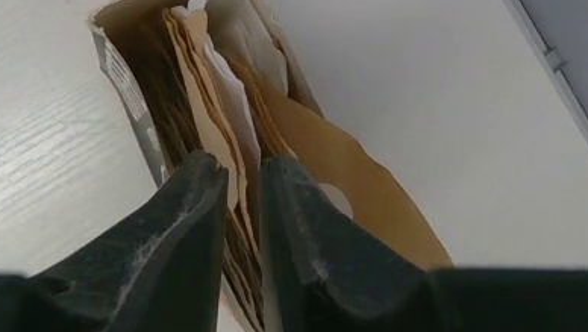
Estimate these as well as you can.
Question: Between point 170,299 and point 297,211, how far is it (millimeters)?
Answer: Measured in 3D, the distance from point 297,211 to point 170,299 is 35 millimetres.

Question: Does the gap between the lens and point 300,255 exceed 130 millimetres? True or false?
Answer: false

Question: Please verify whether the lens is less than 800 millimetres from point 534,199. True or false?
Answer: true

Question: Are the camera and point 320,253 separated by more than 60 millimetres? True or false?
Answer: true

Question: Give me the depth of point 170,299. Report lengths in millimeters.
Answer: The distance between the lens and point 170,299 is 78 millimetres.

